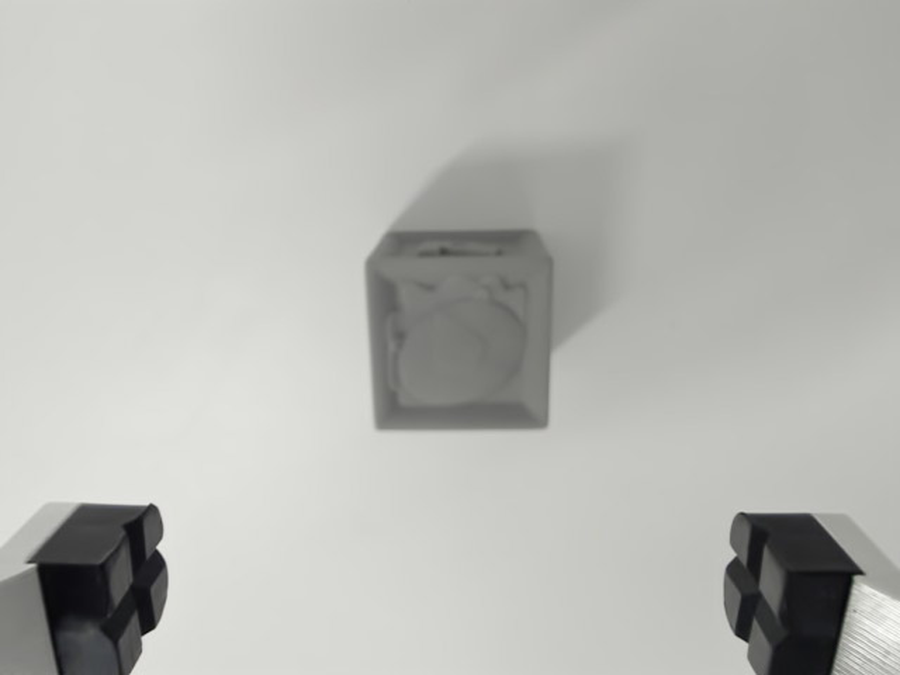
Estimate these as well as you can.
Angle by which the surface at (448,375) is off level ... 1°
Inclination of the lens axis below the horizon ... 74°
